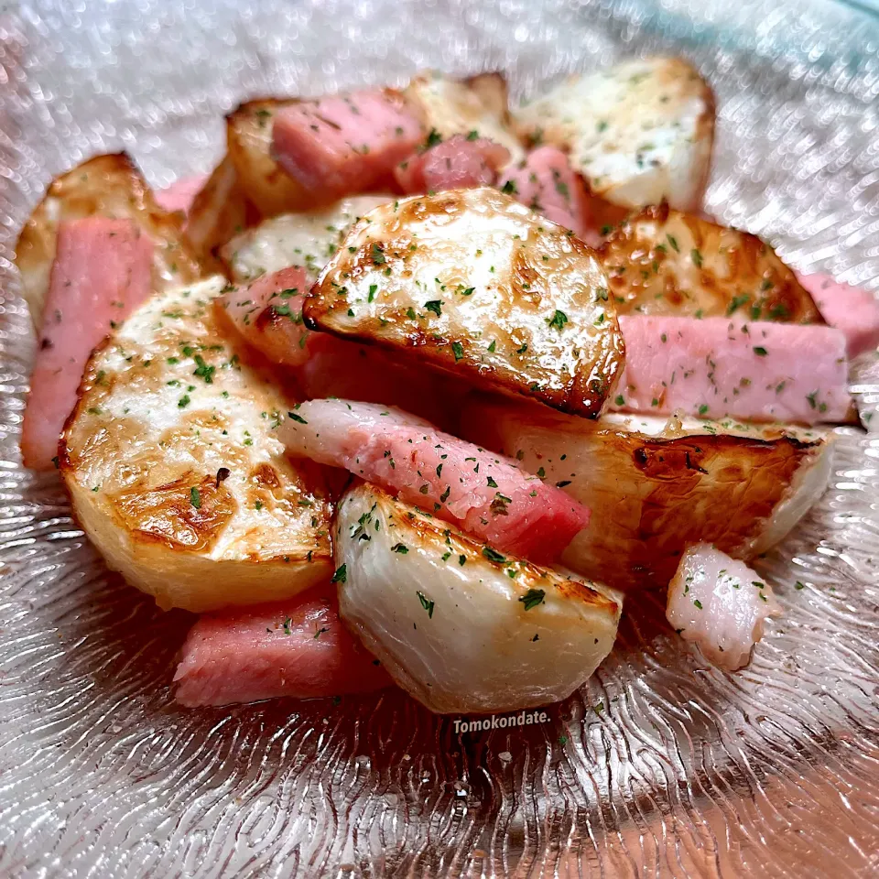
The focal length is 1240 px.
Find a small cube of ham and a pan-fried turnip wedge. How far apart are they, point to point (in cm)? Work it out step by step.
Small cube of ham: pixel (438, 474), depth ≈ 15.3 cm
Pan-fried turnip wedge: pixel (661, 481), depth ≈ 15.9 cm
Gap in the image plane ≈ 2.9 cm
Depth gap = 15.9 - 15.3 = 0.6 cm
Straight-line distance = sqrt(gap in the image plane^2 + depth gap^2) = sqrt(2.9^2 + 0.6^2) = 3.0 cm
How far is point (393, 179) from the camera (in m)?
0.195
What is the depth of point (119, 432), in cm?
16.2
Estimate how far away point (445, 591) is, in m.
0.144
